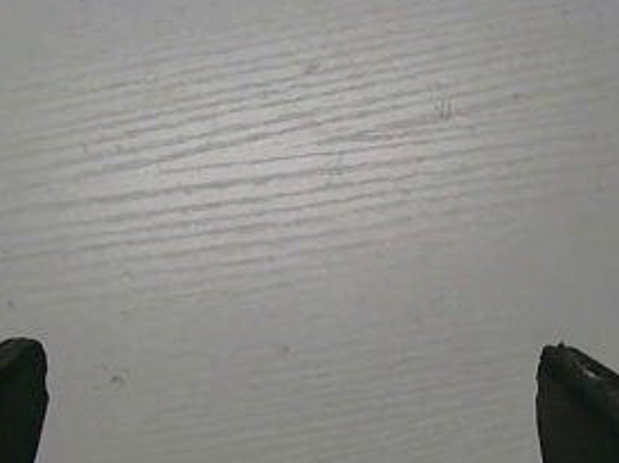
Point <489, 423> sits 29.1 cm from the camera.
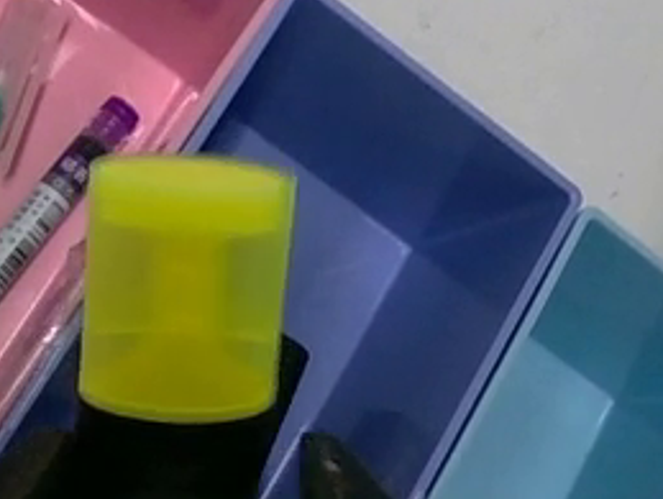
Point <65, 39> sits 24.7 cm from the camera.
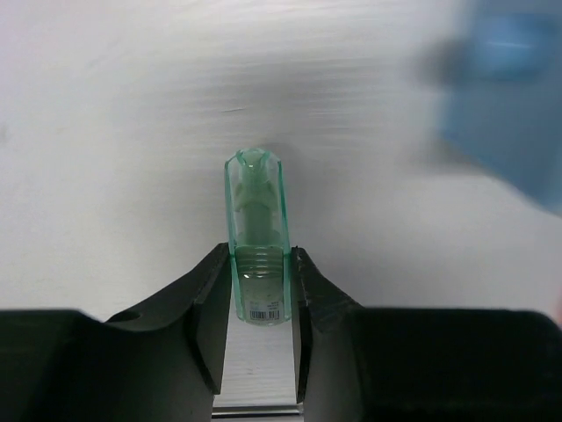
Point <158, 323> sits 6.8 cm from the camera.
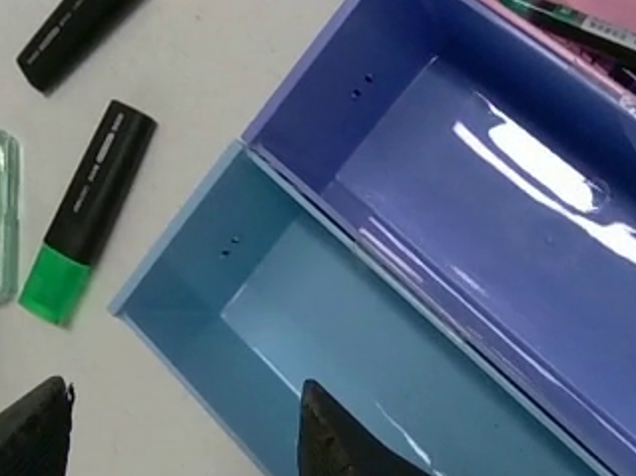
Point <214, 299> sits 31.6 cm from the camera.
